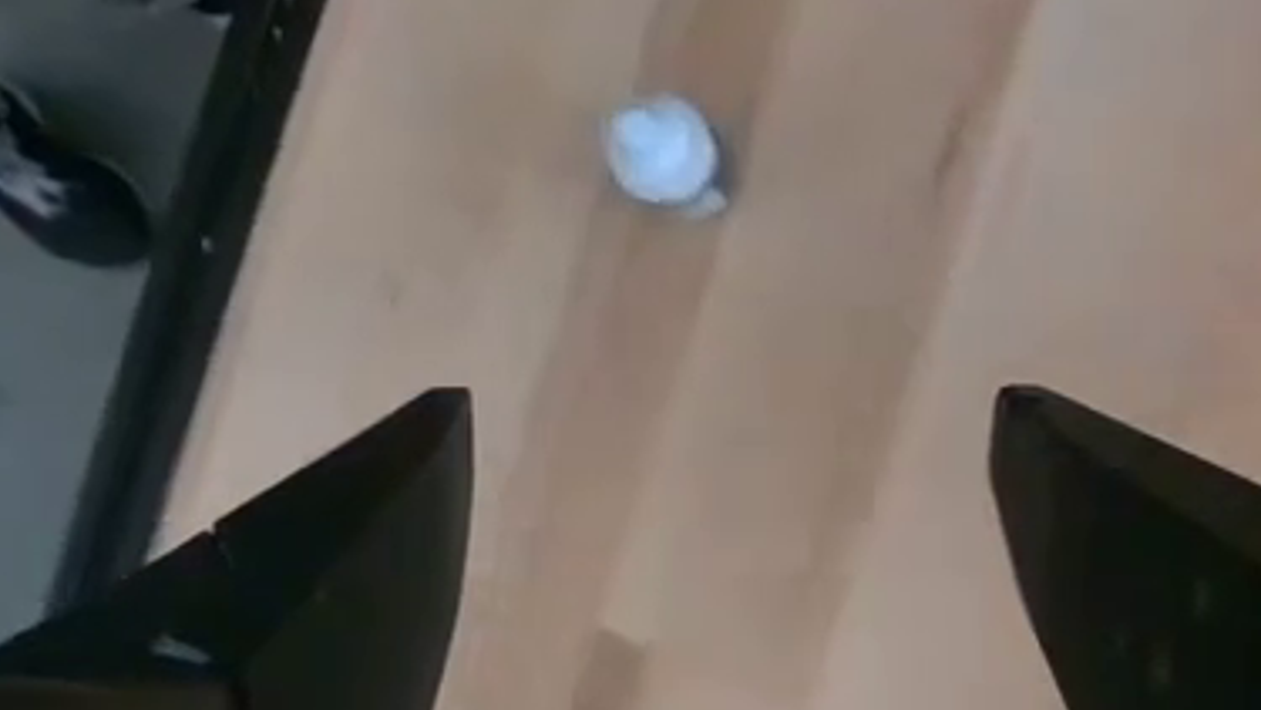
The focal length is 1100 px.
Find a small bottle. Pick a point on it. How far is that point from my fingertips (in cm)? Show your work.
Where the fingertips would meet: at (759, 445), depth ≈ 10.9 cm
Small bottle: at (664, 146), depth ≈ 17.7 cm
Ahead = object depth − fingertip depth = 17.7 − 10.9 = 6.8 cm
Right of the fingertips ≈ -0.9 cm
Down from the fingertips ≈ -3.7 cm
Straight-line distance = √(ahead² + right² + down²) = √(6.8² + (-0.9)² + (-3.7)²) = 7.8 cm
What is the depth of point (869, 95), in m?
0.21
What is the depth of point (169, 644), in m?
0.06
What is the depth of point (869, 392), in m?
0.21
